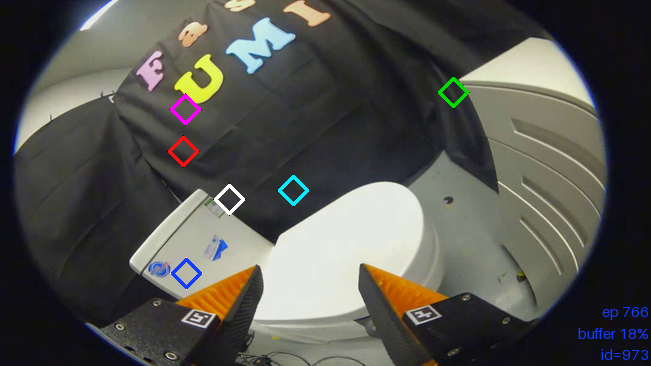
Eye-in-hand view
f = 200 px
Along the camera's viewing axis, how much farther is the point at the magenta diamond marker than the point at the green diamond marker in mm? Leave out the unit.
212
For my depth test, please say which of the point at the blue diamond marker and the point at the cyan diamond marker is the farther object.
point at the cyan diamond marker
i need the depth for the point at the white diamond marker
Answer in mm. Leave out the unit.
1120
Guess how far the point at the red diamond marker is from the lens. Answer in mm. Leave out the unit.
987
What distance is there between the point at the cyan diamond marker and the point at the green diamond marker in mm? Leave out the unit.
1052
